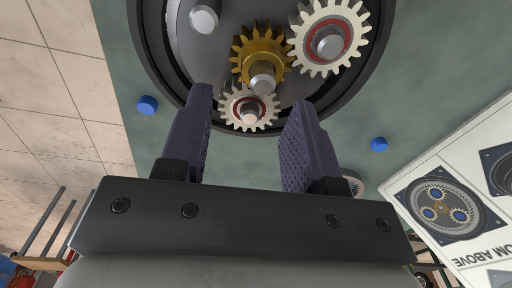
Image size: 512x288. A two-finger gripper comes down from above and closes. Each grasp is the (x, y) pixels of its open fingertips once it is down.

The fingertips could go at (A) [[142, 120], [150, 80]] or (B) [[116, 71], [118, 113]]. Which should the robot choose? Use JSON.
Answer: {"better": "A", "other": "misses"}

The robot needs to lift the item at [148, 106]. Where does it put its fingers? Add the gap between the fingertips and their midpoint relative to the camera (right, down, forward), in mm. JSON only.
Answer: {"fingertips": [[128, 93], [168, 111]], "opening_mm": 41, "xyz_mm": [-112, -43, 227]}

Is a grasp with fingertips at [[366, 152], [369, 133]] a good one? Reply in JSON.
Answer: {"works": false, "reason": "slips"}

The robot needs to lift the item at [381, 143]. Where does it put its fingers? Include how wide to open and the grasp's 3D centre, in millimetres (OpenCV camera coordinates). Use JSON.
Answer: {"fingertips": [[362, 148], [395, 135]], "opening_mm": 41, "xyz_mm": [157, -2, 280]}

